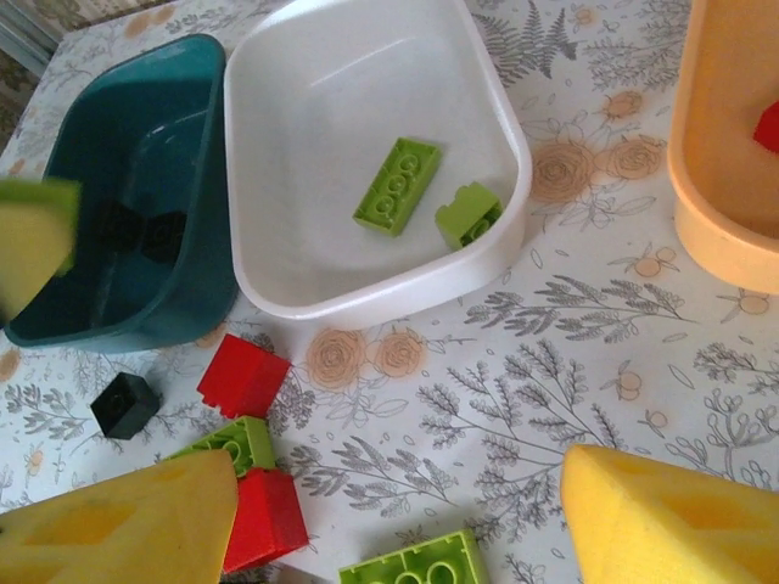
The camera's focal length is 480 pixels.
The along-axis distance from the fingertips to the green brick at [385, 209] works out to 8.9 in.
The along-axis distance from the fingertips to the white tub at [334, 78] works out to 13.5 in.
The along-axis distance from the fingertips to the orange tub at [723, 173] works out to 6.8 in.
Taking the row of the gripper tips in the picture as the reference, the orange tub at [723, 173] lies above it.
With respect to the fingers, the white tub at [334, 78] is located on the left.
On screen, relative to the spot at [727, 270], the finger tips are lower.
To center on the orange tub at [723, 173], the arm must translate right.
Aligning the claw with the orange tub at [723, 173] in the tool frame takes 6.7 in to the right and 1.0 in up.
